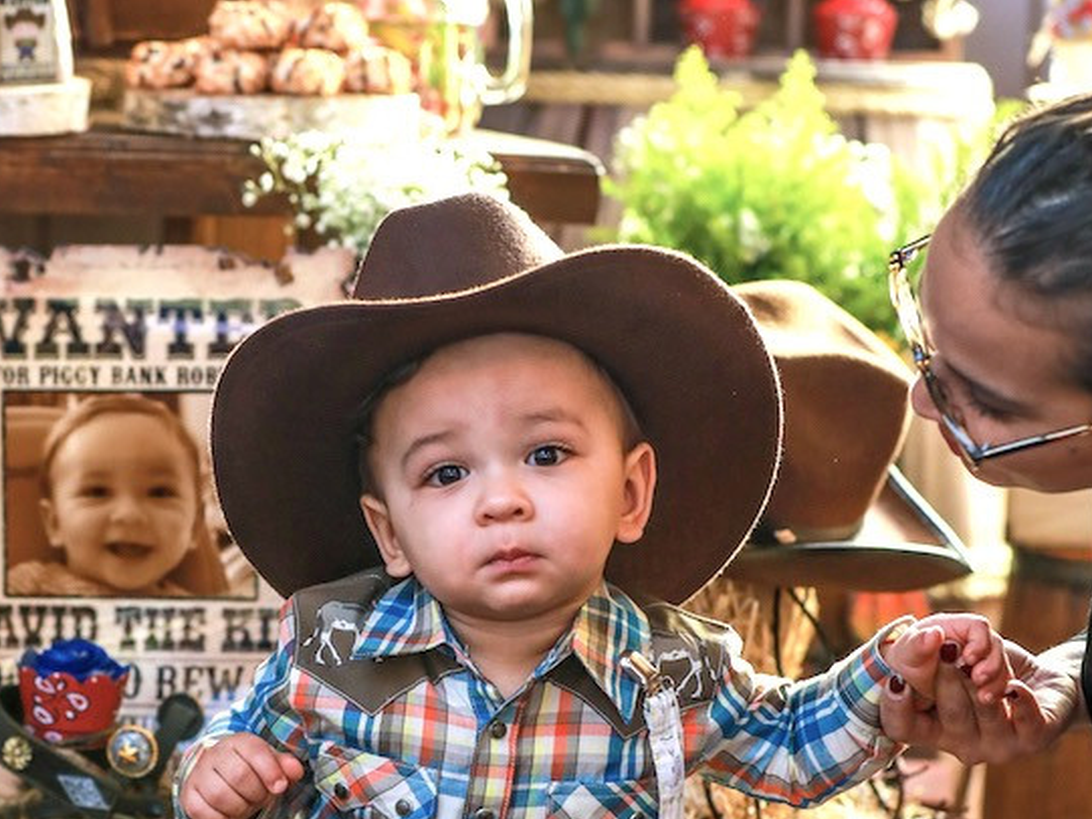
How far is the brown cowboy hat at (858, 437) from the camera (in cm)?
224.8
